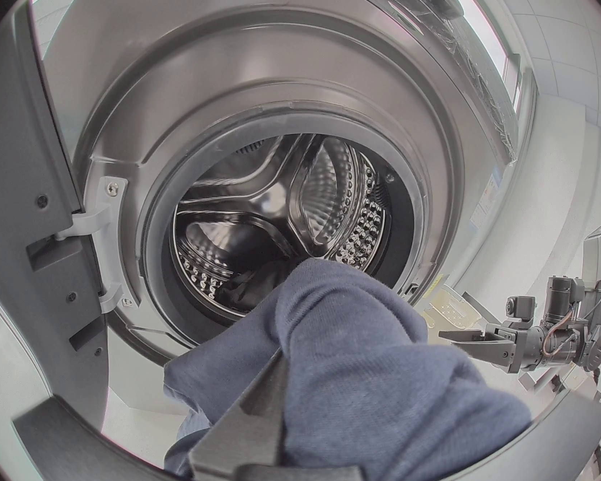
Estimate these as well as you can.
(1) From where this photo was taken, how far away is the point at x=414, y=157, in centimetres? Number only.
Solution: 15.7
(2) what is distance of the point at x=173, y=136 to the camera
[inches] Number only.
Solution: 4.0
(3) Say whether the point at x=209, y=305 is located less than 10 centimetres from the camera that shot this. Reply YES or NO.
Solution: NO
